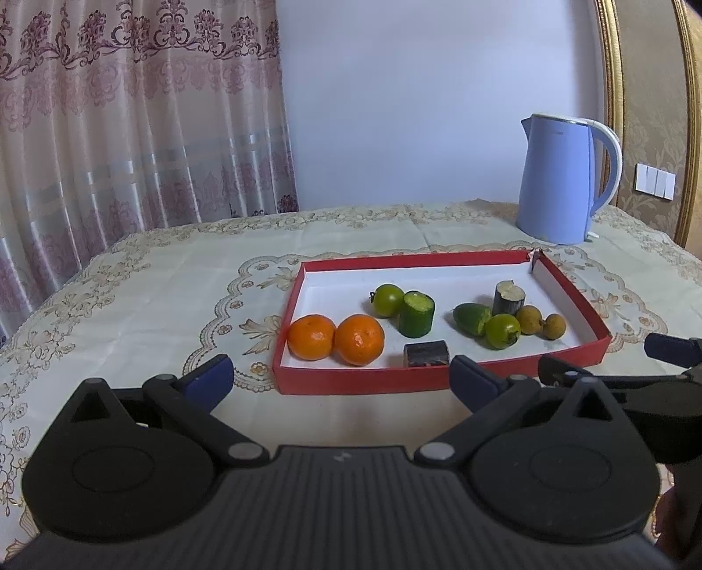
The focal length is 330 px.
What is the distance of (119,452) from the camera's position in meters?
0.050

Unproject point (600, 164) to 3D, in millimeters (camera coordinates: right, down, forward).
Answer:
(820, -360, 750)

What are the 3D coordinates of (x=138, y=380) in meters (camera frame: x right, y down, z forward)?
(-0.206, 0.104, 0.273)

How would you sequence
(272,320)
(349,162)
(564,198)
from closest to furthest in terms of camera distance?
(272,320) → (564,198) → (349,162)

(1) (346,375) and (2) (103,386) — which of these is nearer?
(2) (103,386)

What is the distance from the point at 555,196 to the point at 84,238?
1.080 metres

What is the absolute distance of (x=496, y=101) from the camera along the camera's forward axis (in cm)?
92.8

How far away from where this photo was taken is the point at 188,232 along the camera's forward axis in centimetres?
66.0

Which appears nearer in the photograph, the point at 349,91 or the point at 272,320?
the point at 272,320

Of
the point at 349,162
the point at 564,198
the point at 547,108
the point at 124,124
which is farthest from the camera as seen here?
the point at 349,162

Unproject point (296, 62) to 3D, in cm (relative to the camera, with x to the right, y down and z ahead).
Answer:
(-18.4, -87.8, 111.3)

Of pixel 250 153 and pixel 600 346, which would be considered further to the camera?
pixel 250 153

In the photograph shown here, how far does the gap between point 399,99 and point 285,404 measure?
113.7 centimetres

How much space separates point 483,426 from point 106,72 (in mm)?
1030

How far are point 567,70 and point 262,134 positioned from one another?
1175 millimetres

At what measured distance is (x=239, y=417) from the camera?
0.787ft

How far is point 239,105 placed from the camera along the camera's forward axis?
1.086 meters

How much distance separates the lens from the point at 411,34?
0.911 meters

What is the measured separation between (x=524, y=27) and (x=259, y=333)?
1.199 metres

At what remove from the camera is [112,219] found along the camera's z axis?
76.1 cm

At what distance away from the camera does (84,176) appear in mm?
653

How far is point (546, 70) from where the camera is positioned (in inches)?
30.25

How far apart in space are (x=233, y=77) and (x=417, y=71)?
679 millimetres
